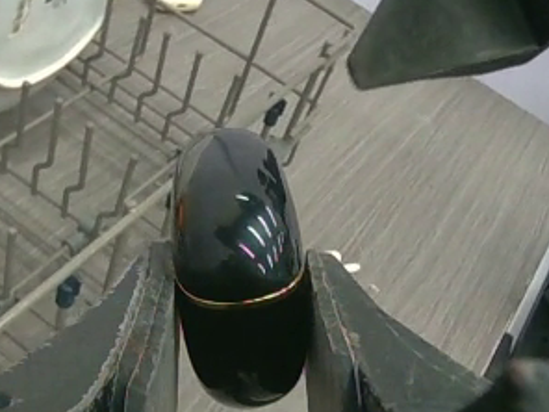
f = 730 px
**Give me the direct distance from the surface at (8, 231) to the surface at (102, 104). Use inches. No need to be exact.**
6 in.

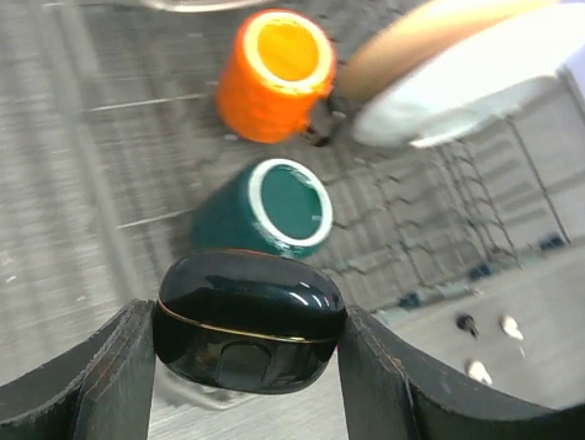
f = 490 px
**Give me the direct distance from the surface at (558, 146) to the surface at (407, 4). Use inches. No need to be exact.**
12 in.

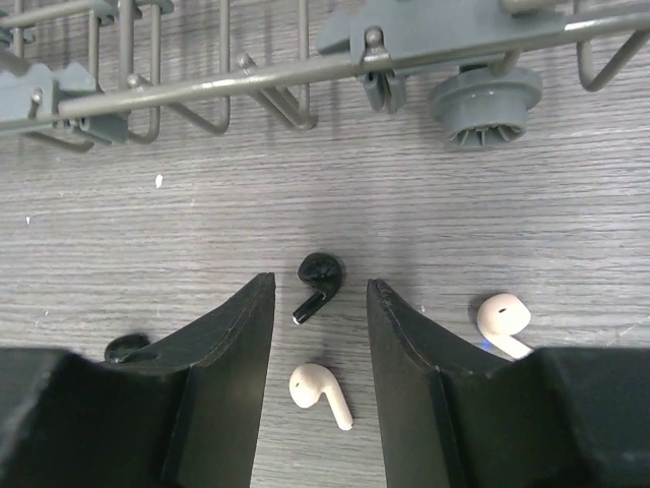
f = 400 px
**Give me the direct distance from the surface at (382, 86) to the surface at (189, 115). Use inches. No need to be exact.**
2 in.

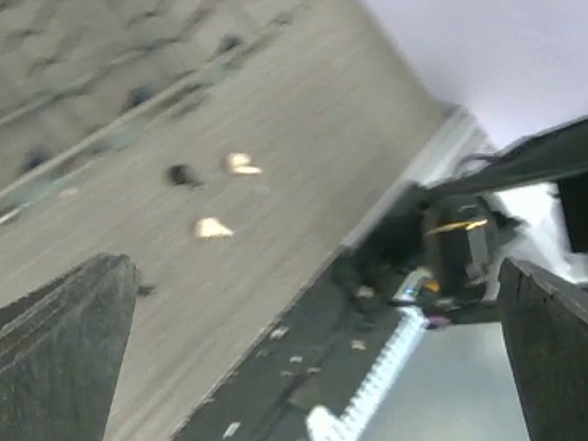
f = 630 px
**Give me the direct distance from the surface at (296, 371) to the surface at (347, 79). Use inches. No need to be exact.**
14 in.

